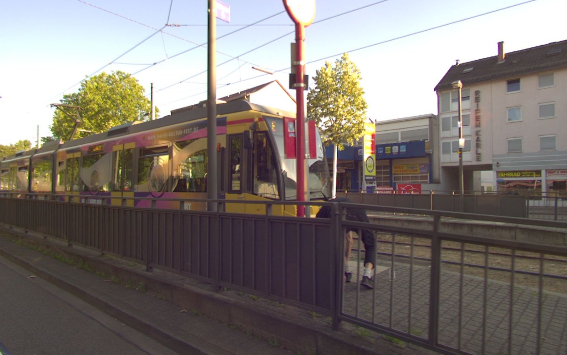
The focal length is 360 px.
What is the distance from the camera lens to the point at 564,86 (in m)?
30.5

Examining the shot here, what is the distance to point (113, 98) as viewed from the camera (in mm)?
44598

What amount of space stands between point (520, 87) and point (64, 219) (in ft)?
123

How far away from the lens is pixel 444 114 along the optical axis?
37.2 m

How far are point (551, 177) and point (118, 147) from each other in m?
34.9

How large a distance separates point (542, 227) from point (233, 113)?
8.25 m

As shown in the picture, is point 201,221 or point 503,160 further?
point 503,160

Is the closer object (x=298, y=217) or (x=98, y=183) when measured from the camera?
(x=298, y=217)

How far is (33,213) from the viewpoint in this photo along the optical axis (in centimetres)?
781

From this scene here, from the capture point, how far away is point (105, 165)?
11.6 m

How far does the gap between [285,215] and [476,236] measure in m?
5.97

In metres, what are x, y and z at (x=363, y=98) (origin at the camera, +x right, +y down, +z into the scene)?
(3.33, -3.18, 14.77)

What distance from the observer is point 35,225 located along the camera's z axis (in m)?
7.63

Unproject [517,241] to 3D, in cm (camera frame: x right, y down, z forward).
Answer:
(599, 158, 917)

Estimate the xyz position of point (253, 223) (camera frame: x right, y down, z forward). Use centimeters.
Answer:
(-62, 91, 736)

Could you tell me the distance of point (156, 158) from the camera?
31.2 ft

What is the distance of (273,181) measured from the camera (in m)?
7.90

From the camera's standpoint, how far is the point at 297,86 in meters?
3.50

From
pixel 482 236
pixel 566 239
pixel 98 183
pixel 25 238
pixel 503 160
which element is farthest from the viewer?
pixel 503 160

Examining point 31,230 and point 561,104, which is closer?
point 31,230

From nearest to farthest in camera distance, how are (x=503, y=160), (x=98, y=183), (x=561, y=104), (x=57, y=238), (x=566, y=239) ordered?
1. (x=57, y=238)
2. (x=566, y=239)
3. (x=98, y=183)
4. (x=561, y=104)
5. (x=503, y=160)

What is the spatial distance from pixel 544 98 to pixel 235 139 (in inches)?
1347

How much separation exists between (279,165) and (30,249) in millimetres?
5609
